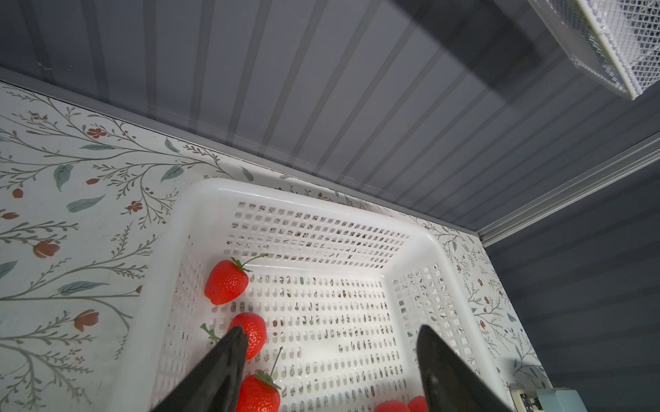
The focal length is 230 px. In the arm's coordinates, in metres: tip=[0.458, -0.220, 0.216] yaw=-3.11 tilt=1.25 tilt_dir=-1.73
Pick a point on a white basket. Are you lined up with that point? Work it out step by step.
White basket: at (213, 192)
Spot straight below the gripper: (229, 389)
Error right in the image: about -0.070 m
Error up in the image: about 0.124 m
Image right, in the arm's axes = (cos(yaw), sin(yaw)) = (cos(-3.11), sin(-3.11)) = (-1.000, -0.032)
Image up, in the arm's axes = (-sin(yaw), cos(yaw)) = (0.032, -1.000)
Move = error right * image right + error up * image up = -0.070 * (-1.000, -0.032) + 0.124 * (0.032, -1.000) = (0.074, -0.122) m
Target = tip + move = (0.458, -0.220) + (0.074, -0.122) = (0.532, -0.342) m
Length of the move = sqrt(0.074^2 + (-0.122)^2) = 0.143 m
Lined up (within 0.02 m)? 0.143 >= 0.02, so no
